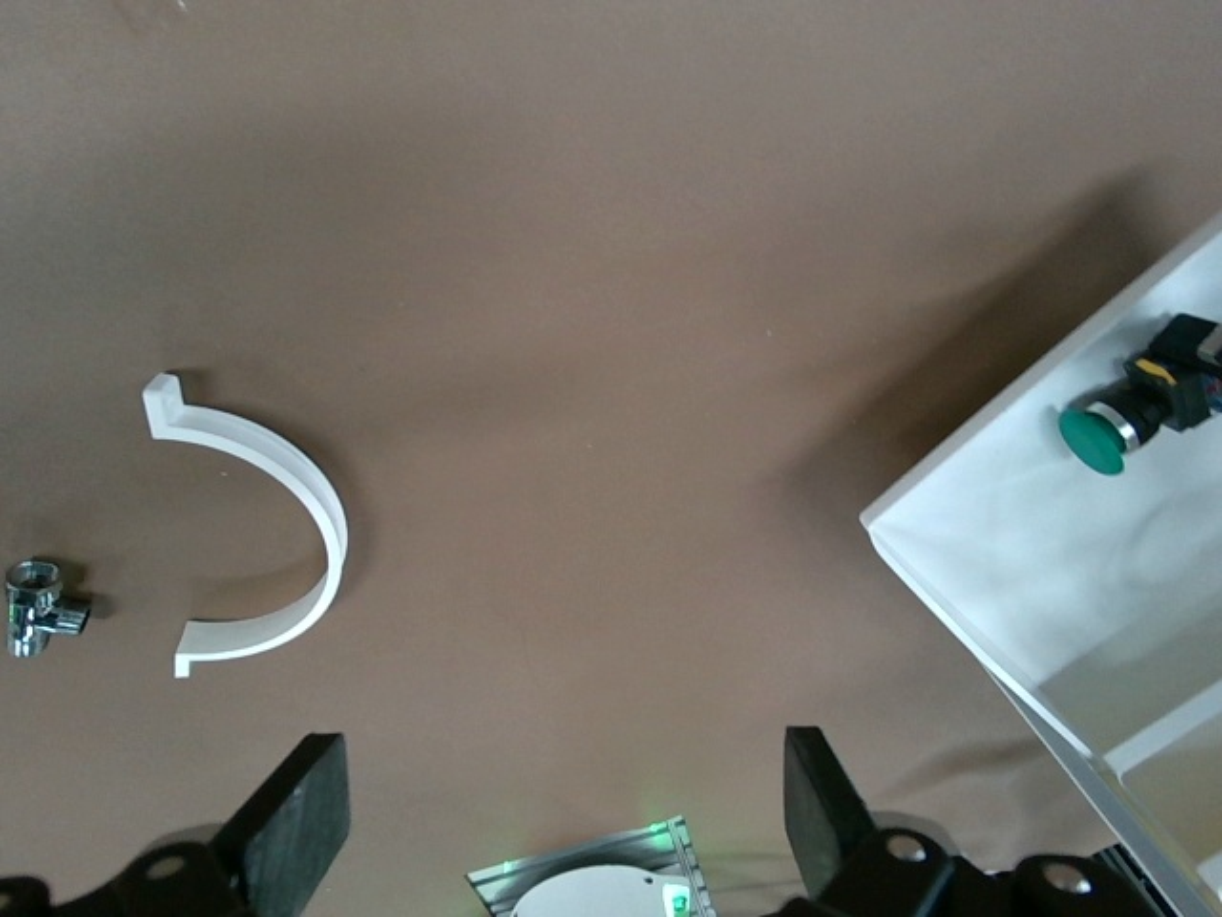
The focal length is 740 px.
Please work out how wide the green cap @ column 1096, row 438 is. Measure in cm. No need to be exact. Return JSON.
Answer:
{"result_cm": 2}
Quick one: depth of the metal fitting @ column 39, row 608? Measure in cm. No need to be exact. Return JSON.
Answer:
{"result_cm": 41}
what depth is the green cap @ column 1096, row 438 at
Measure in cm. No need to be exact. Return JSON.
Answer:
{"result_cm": 35}
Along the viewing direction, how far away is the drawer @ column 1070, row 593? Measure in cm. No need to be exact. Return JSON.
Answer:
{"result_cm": 45}
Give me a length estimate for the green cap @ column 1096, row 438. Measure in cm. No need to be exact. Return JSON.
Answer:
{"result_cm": 4}
